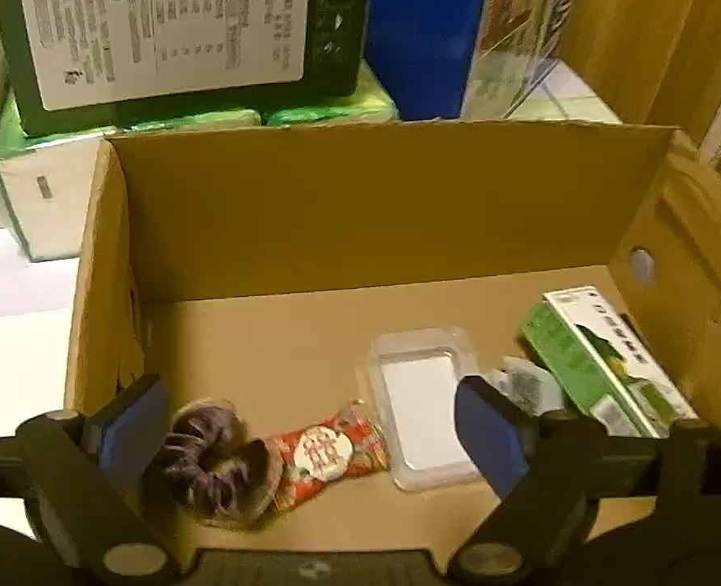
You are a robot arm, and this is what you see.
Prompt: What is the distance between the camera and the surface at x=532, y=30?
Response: 0.470 m

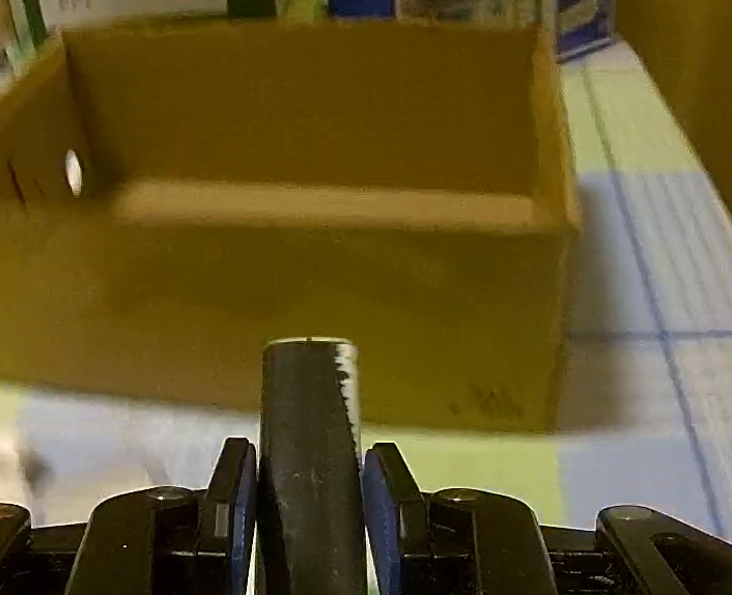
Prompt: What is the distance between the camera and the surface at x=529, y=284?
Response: 0.315 m

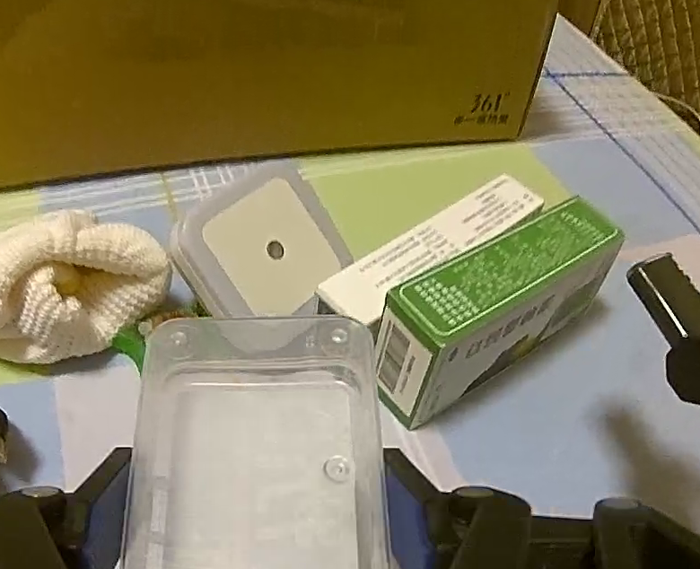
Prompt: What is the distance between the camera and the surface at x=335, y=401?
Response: 0.145 m

